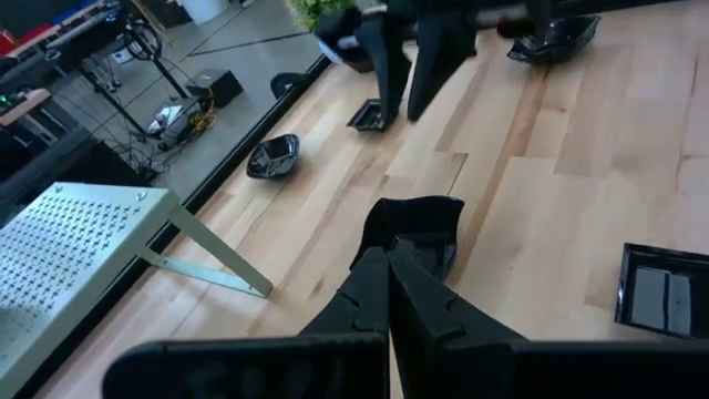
what depth is point column 147, row 246 at
0.482m
what depth is point column 140, row 307 at
0.435m
what depth is point column 542, row 59 at
0.435m
what depth is point column 370, row 135 at
0.488m
what depth is point column 290, row 126 at
0.597m
what depth is point column 209, row 73 at
3.408m
does point column 485, row 38 sit further than 0.31m away from the lens
Write 1 for yes and 0 for no.
1
distance from point column 209, row 73 to point column 147, row 246?
3.391m
